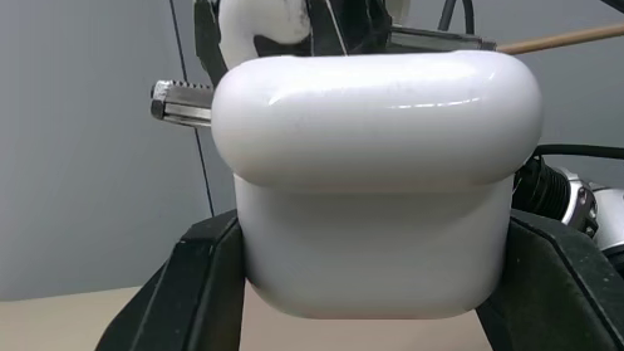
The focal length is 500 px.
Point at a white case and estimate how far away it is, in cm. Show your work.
Position in the image: (377, 191)
Edge pixels: (236, 191), (513, 182)
Span in pixels = sqrt((513 - 236)**2 + (191 - 182)**2) = 277 px
Real span ~ 4.7 cm
Depth = focal length * real span / span in pixels = 500 * 4.7 / 277 = 8.5 cm
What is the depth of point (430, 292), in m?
0.088
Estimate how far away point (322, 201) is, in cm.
8.3
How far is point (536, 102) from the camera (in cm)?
7.1
